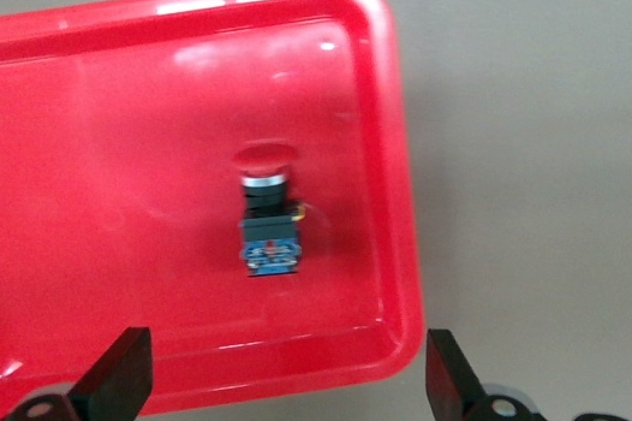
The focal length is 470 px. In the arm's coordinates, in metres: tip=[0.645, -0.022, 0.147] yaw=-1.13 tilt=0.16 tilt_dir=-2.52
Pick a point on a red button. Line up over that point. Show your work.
Red button: at (270, 219)
Spot straight below the gripper: (296, 213)
Gap right in the picture ≈ -0.015 m
Gap up in the picture ≈ -0.002 m
Picture right, in the arm's axes = (cos(yaw), sin(yaw)) = (cos(-1.13), sin(-1.13)) = (0.427, -0.904)
Picture up, in the arm's axes = (-sin(yaw), cos(yaw)) = (0.904, 0.427)
Move = gap right * picture right + gap up * picture up = -0.015 * (0.427, -0.904) + (-0.002) * (0.904, 0.427) = (-0.008, 0.013) m
Goal = tip + move = (0.645, -0.022) + (-0.008, 0.013) = (0.637, -0.009) m
Distance to move = sqrt((-0.008)^2 + 0.013^2) = 0.015 m
Lined up to begin with (within 0.02 m)? 0.015 < 0.02, so yes
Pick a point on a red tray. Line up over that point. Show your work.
Red tray: at (76, 110)
Spot straight below the gripper: (296, 213)
Gap right in the picture ≈ -0.137 m
Gap up in the picture ≈ 0.064 m
Picture right, in the arm's axes = (cos(yaw), sin(yaw)) = (cos(-1.13), sin(-1.13)) = (0.427, -0.904)
Picture up, in the arm's axes = (-sin(yaw), cos(yaw)) = (0.904, 0.427)
Move = gap right * picture right + gap up * picture up = -0.137 * (0.427, -0.904) + 0.064 * (0.904, 0.427) = (-0.001, 0.151) m
Goal = tip + move = (0.645, -0.022) + (-0.001, 0.151) = (0.644, 0.129) m
Distance to move = sqrt((-0.001)^2 + 0.151^2) = 0.151 m
Lined up to begin with (within 0.02 m)? 0.151 >= 0.02, so no
